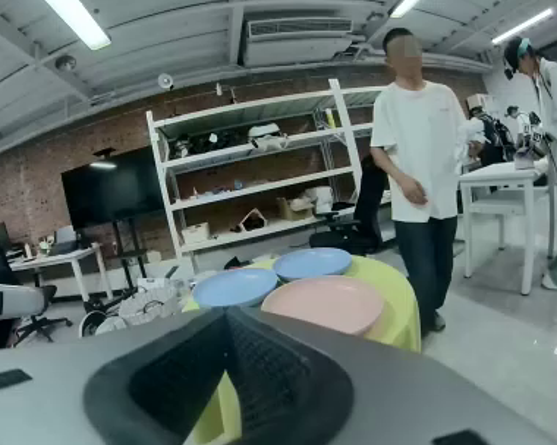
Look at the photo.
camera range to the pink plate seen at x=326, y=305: 0.5 m.
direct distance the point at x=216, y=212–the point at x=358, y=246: 1.7 m.
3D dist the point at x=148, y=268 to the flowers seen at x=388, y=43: Flowers not visible.
